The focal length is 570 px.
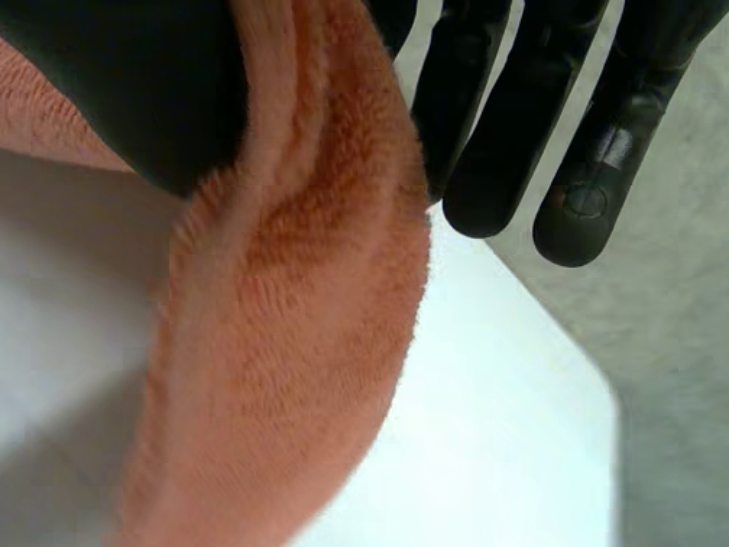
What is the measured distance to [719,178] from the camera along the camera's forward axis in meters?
0.578

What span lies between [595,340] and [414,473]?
0.414m

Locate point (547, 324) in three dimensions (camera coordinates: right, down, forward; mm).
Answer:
(220, 62, 678)

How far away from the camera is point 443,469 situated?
39.2cm

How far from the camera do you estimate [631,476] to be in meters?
0.738

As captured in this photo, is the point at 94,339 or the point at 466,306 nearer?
the point at 94,339

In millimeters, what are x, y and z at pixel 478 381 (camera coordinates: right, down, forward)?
(98, 93, 491)

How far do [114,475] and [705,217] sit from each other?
0.606 metres

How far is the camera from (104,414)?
0.268 metres

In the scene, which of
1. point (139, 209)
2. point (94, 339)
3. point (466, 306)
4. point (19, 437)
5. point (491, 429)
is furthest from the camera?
point (466, 306)

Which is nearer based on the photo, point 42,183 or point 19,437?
point 19,437

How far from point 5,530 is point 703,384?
2.275 ft

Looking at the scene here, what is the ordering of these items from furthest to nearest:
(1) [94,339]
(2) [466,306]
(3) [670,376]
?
1. (3) [670,376]
2. (2) [466,306]
3. (1) [94,339]

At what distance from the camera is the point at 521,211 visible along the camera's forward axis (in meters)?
0.682

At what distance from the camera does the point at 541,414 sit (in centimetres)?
52.9

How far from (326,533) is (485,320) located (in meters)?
0.315

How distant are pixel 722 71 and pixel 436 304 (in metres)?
0.376

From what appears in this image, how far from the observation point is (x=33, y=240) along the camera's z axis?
0.973 feet

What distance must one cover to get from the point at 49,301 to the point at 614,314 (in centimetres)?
60.1

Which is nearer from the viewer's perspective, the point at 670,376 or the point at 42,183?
the point at 42,183

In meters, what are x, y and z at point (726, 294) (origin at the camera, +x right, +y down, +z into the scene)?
(0.405, 0.024, 0.614)

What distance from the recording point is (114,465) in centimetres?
25.8

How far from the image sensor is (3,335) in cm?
26.1
